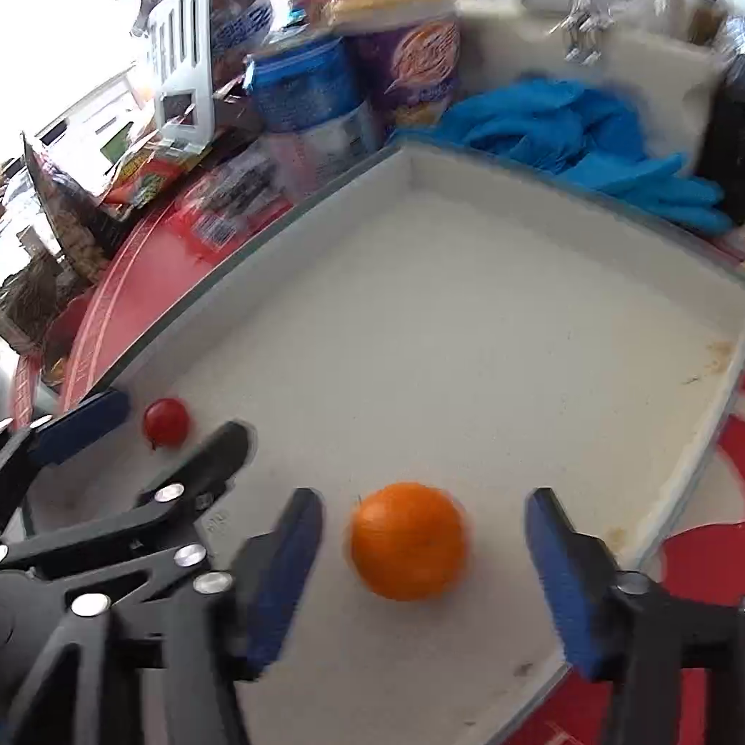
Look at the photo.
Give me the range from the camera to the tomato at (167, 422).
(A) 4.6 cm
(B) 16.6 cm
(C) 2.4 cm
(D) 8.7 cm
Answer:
B
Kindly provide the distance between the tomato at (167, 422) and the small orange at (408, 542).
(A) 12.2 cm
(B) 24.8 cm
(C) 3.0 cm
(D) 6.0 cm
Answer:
A
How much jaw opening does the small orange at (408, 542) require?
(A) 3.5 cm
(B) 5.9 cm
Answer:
A
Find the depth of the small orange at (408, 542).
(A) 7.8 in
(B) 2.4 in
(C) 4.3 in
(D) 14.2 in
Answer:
C
